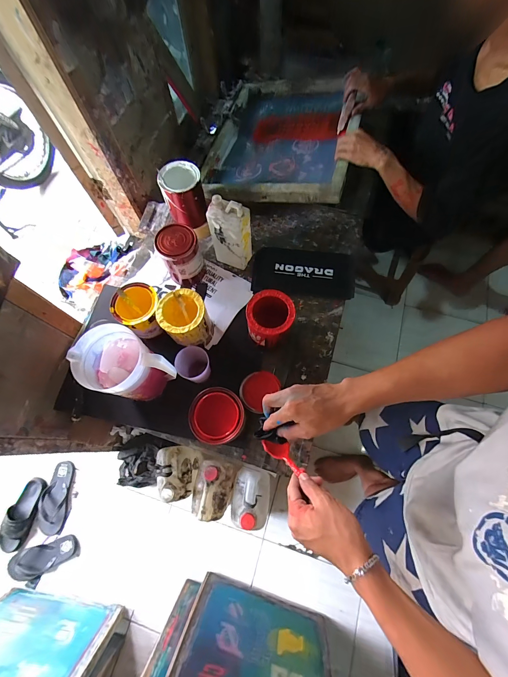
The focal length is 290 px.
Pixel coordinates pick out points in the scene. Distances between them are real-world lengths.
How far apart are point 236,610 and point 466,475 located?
109.1 cm

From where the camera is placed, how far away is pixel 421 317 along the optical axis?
1.49m

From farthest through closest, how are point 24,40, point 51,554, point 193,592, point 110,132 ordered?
point 51,554 > point 193,592 > point 110,132 > point 24,40

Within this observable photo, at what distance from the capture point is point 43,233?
1857 mm

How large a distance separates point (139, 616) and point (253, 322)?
50.01 inches

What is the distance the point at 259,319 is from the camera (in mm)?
753

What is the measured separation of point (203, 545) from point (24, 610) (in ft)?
2.14

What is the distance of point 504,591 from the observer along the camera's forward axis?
23.2 centimetres

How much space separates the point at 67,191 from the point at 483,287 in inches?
101.41

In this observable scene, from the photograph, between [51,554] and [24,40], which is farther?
[51,554]

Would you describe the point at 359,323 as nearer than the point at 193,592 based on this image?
No

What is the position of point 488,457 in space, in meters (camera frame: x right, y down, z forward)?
(0.250, 0.127, 0.307)

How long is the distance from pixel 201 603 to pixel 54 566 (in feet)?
2.12

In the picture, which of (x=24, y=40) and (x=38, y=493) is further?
(x=38, y=493)

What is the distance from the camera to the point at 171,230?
0.75 metres

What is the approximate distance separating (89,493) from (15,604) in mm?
393

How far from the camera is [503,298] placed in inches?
59.57

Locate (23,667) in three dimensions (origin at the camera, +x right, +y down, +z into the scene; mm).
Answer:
(-685, 978, 856)

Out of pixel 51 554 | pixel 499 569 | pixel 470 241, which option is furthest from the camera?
pixel 470 241

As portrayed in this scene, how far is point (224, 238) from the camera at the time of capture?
759mm

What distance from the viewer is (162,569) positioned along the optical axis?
117.5 cm

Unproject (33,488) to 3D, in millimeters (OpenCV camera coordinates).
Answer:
(-951, 649, 1246)

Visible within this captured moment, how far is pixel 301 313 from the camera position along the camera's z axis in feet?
2.67
